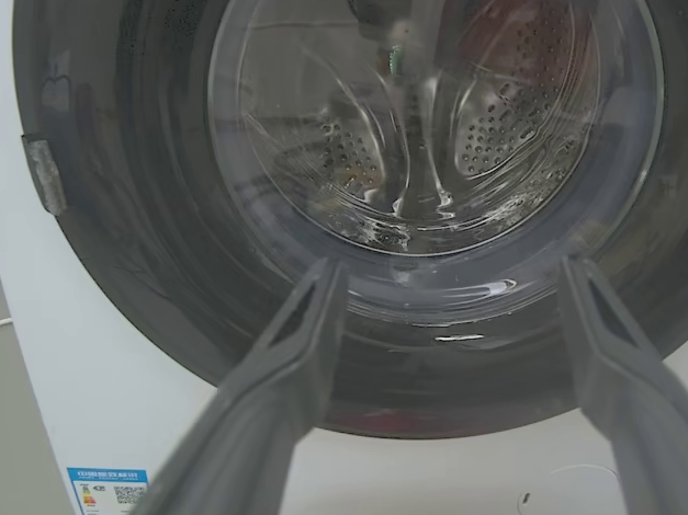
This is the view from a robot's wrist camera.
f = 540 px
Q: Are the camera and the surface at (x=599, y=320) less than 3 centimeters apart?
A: nope
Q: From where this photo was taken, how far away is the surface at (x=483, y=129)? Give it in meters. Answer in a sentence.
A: From where the picture was taken, the surface at (x=483, y=129) is about 0.411 meters away.
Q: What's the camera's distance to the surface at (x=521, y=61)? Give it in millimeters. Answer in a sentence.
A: The camera is separated from the surface at (x=521, y=61) by 374 millimeters.
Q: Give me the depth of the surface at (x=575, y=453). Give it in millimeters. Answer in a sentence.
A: Measured from the camera, the surface at (x=575, y=453) is 521 millimeters away.
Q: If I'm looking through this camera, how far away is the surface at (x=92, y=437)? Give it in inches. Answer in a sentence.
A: From where the picture was taken, the surface at (x=92, y=437) is about 20.5 inches away.
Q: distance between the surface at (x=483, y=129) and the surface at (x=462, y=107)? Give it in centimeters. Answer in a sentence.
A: The vector from the surface at (x=483, y=129) to the surface at (x=462, y=107) has a length of 2.6 centimeters.
